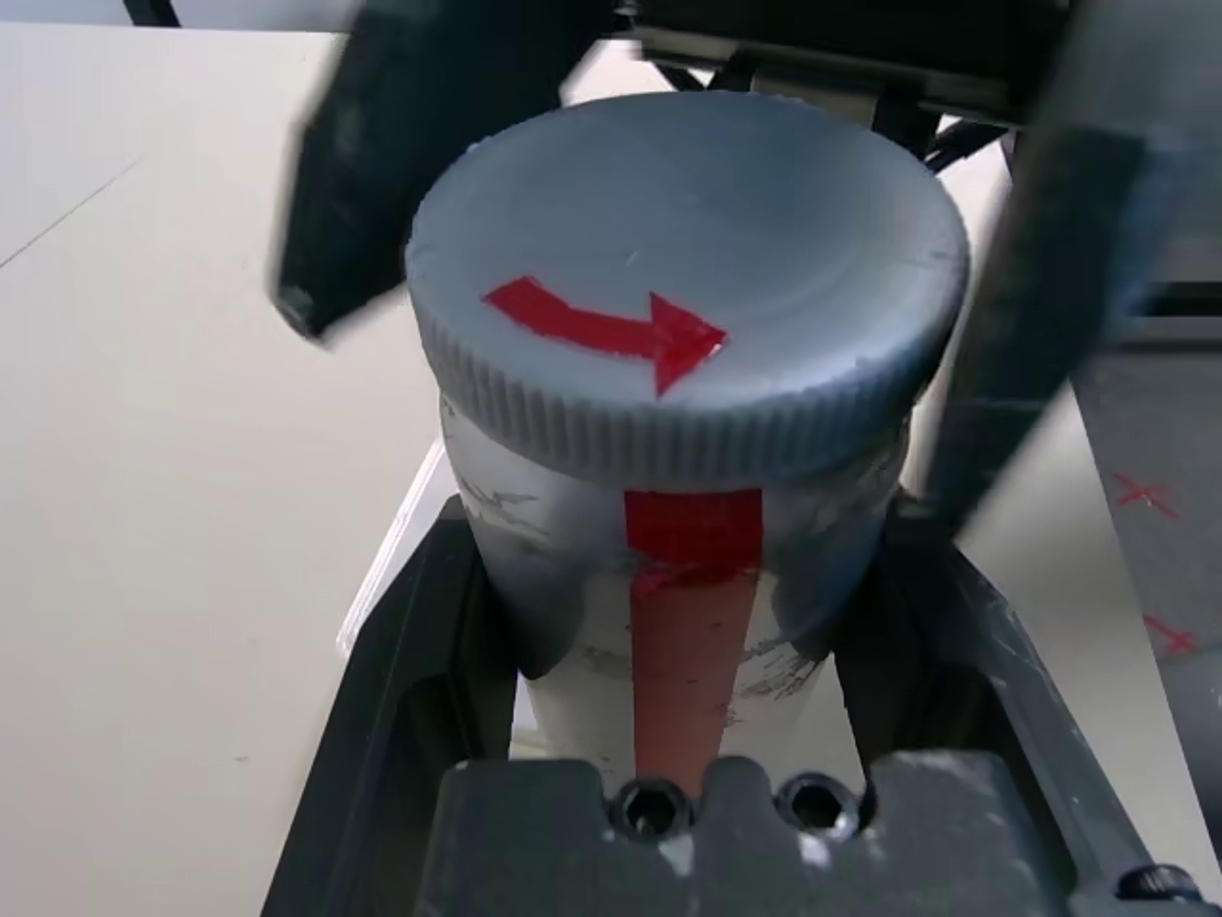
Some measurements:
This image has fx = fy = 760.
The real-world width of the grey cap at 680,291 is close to 0.050 m.
